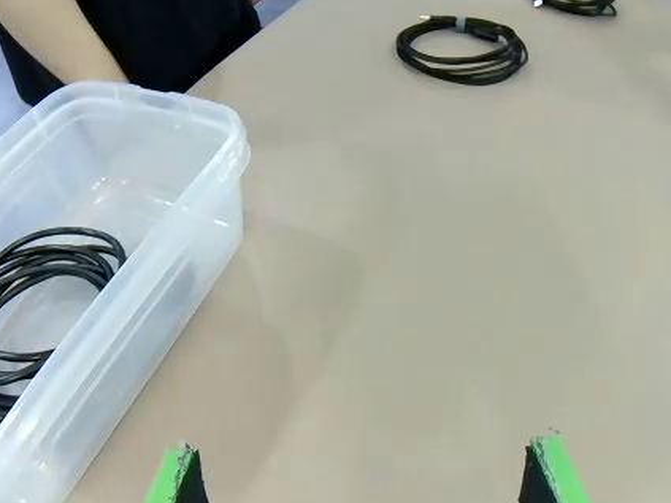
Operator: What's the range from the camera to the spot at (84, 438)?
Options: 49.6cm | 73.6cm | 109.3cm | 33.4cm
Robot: 33.4cm
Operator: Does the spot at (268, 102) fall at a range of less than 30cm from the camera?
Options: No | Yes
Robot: No
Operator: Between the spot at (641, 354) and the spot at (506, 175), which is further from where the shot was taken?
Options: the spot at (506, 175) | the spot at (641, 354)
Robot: the spot at (506, 175)
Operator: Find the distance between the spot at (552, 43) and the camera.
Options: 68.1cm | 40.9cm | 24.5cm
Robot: 68.1cm
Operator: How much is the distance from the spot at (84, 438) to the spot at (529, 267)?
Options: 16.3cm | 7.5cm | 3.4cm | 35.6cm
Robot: 35.6cm
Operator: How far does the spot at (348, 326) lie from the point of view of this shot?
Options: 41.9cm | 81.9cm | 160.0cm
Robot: 41.9cm
